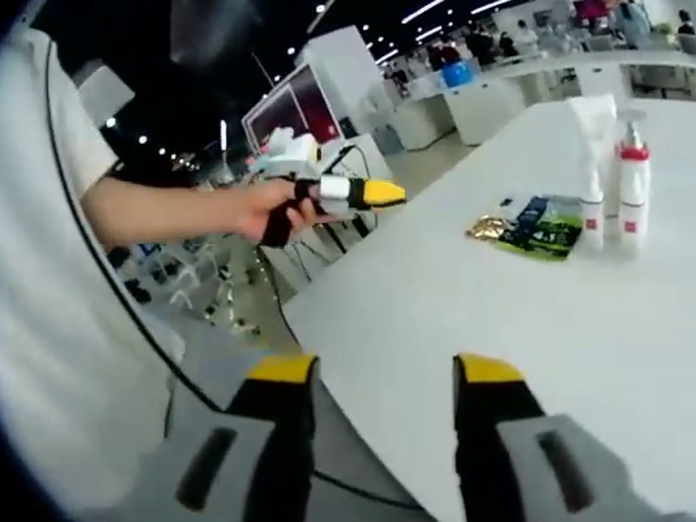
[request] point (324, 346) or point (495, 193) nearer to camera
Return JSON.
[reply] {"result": "point (324, 346)"}
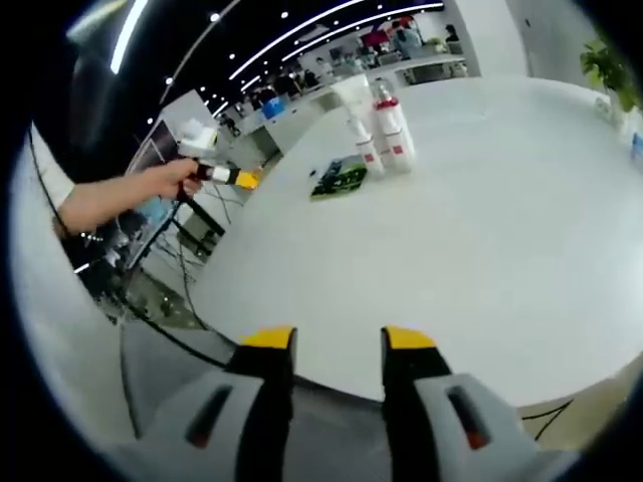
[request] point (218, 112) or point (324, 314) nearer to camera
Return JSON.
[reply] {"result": "point (324, 314)"}
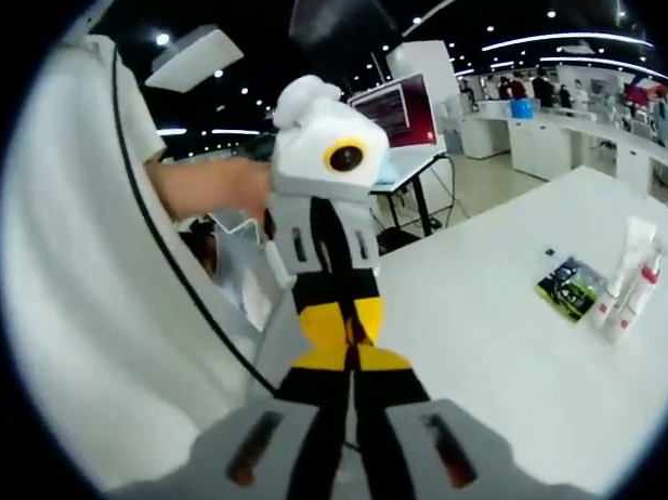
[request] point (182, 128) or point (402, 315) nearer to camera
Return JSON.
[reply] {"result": "point (402, 315)"}
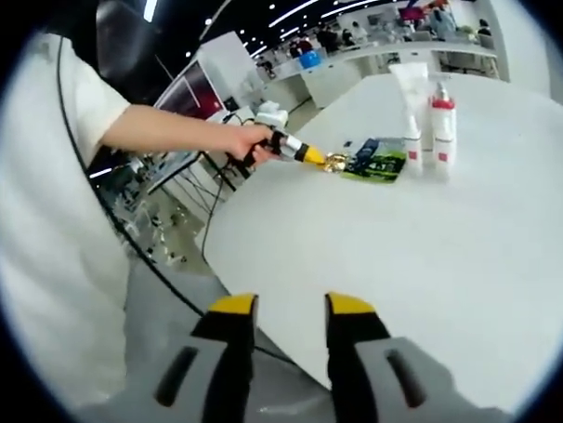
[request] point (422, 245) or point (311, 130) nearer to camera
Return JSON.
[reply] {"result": "point (422, 245)"}
